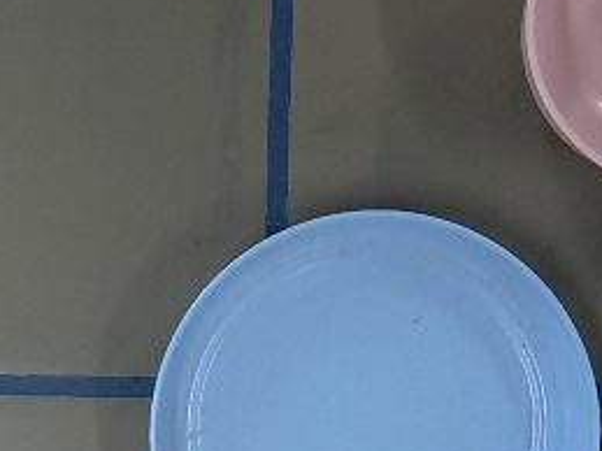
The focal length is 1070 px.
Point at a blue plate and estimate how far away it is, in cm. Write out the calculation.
Location: (377, 417)
Edge pixels: (152, 432), (598, 432)
Apparent size = 598 - 152 = 446 px
Real size ~ 20.1 cm
Depth = focal length * real size / apparent size = 1070 * 20.1 / 446 = 48.2 cm
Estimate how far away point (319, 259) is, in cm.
48.9
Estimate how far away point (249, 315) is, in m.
0.493
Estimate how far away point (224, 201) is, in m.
0.500
